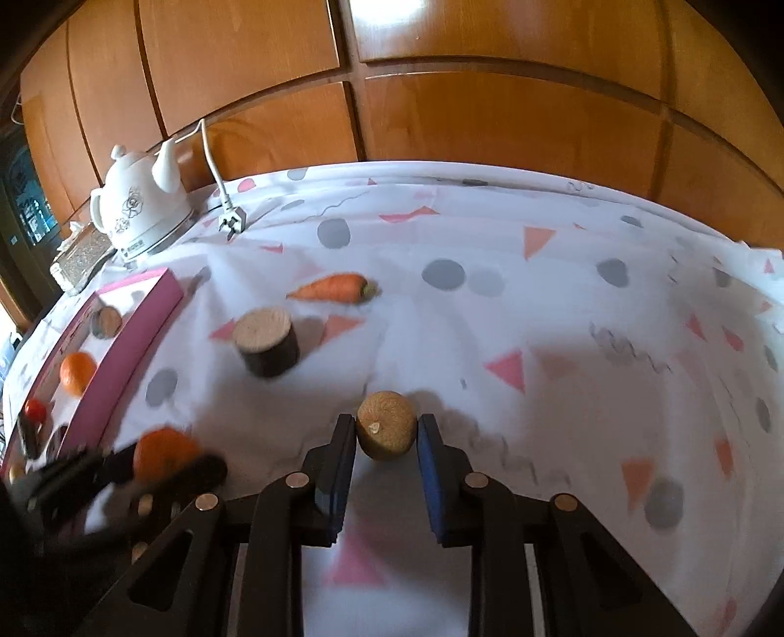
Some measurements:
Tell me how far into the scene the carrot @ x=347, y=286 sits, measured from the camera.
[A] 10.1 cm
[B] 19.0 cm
B
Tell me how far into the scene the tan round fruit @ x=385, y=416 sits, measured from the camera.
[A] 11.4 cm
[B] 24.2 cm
A
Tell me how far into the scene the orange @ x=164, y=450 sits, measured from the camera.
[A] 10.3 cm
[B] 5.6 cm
A
